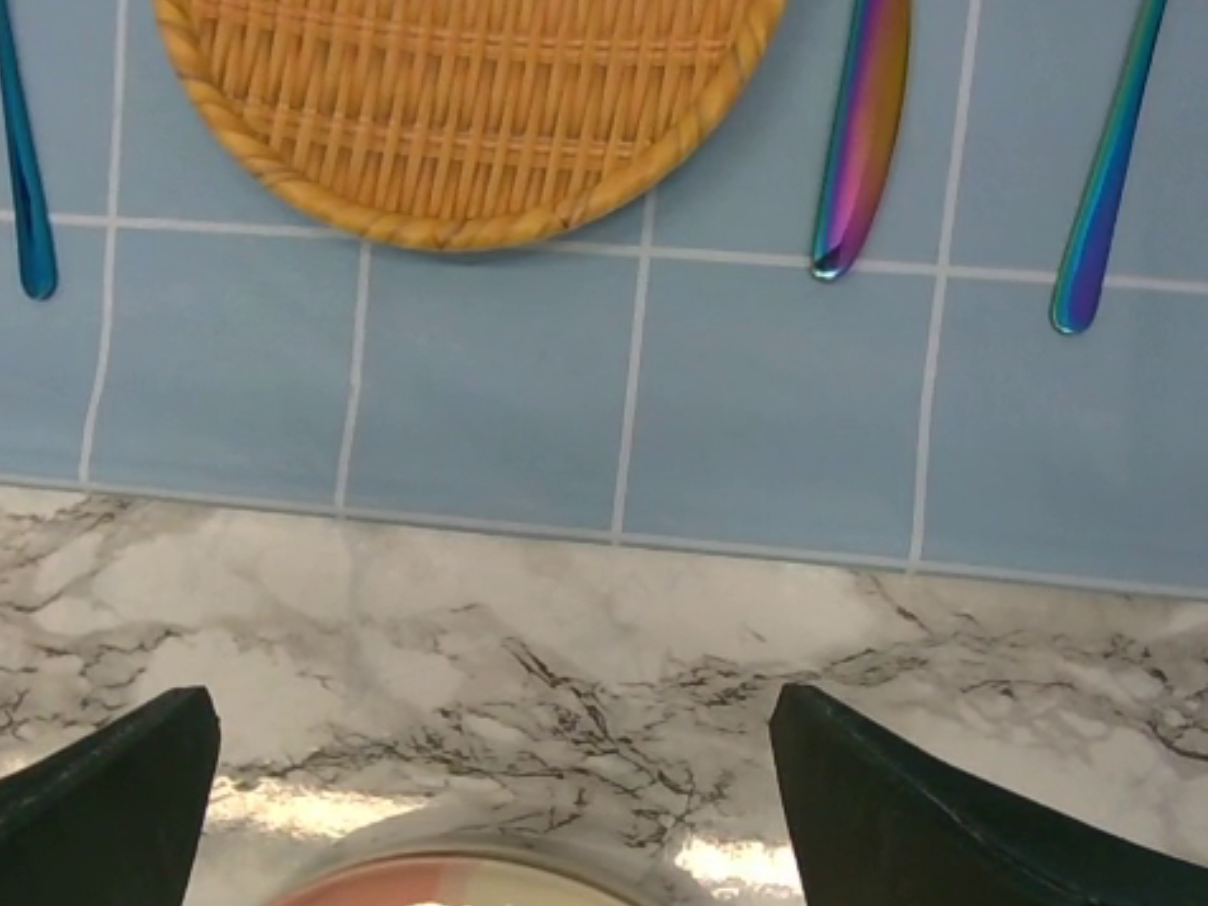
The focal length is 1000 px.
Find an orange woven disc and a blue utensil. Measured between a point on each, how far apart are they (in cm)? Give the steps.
Orange woven disc: at (430, 105), depth ≈ 27.7 cm
Blue utensil: at (34, 242), depth ≈ 30.9 cm
Difference across the image ≈ 13.0 cm
Depth difference = 30.9 − 27.7 = 3.2 cm
Straight-line distance = √(difference across the image² + depth difference²) = √(13.0² + 3.2²) = 13.4 cm
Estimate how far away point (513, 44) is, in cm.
27.5
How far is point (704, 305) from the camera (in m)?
0.28
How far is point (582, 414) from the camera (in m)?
0.29
